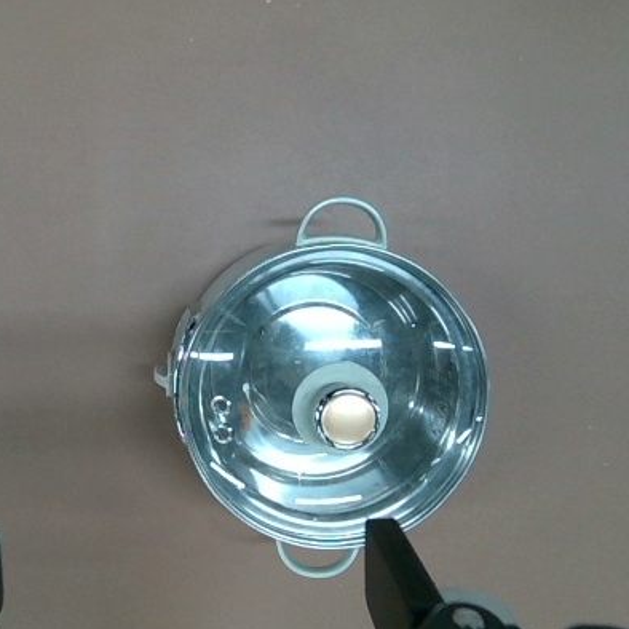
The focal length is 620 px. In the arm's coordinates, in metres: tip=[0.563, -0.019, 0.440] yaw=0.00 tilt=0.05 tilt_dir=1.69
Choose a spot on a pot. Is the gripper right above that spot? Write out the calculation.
Pot: pixel (324, 374)
Going straight down, the gripper lands at: (209, 348)
Offset right in the picture ≈ 0.087 m
Offset up in the picture ≈ -0.014 m
Picture right, in the arm's axes = (cos(yaw), sin(yaw)) = (cos(0.00), sin(0.00)) = (1.000, 0.000)
Picture up, in the arm's axes = (-sin(yaw), cos(yaw)) = (0.000, 1.000)
Move = offset right × picture right + offset up × picture up = 0.087 × (1.000, 0.000) + (-0.014) × (0.000, 1.000) = (0.087, -0.014) m
Target = tip + move = (0.563, -0.019) + (0.087, -0.014) = (0.650, -0.033) m
Distance to move = √(0.087² + (-0.014)²) = 0.088 m
Lined up (within 0.02 m)? 0.088 ≥ 0.02, so no
